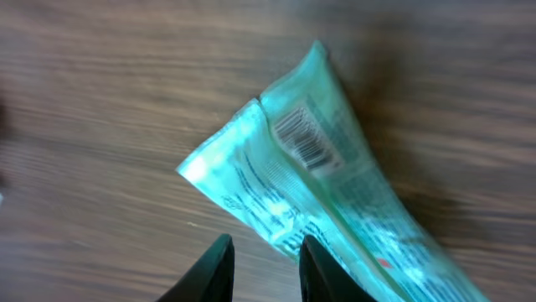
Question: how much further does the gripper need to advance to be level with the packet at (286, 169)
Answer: Around 4.2 centimetres to go.

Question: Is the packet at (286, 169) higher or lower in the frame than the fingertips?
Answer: In the frame, the packet at (286, 169) appears higher than the fingertips.

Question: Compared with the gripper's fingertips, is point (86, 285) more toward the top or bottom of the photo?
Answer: Point (86, 285) is nearer the bottom of the photo than the gripper's fingertips.

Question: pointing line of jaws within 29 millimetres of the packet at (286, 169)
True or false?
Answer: True

